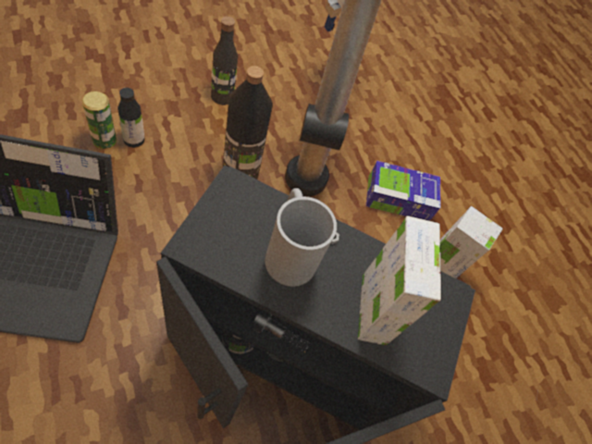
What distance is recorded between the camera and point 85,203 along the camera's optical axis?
2.972ft

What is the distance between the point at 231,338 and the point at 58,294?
0.35 meters

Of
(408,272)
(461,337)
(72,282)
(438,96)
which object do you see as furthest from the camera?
(438,96)

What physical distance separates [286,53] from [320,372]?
38.02 inches

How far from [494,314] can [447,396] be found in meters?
0.52

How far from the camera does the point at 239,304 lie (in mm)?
774

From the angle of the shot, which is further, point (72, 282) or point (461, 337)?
point (72, 282)

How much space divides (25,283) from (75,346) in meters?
0.16

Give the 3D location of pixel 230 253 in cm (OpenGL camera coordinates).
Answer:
(-8.9, -4.4, -64.5)

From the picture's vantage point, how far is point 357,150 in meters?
1.23

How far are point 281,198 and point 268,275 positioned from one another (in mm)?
129

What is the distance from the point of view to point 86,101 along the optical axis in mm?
977

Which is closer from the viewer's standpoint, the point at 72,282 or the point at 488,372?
the point at 72,282

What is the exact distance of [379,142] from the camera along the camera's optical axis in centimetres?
125.9

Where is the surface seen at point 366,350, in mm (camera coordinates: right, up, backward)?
(92, -166, -611)

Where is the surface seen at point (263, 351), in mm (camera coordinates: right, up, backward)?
(-63, -249, -900)

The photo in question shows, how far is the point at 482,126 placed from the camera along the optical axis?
1370 mm

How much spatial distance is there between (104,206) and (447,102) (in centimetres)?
100.7

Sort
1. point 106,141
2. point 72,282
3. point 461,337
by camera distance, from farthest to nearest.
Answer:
point 106,141, point 72,282, point 461,337

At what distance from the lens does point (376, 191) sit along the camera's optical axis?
108.8 centimetres

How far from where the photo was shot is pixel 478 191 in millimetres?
1237

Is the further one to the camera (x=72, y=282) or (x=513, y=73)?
(x=513, y=73)

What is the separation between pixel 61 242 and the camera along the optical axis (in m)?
0.94
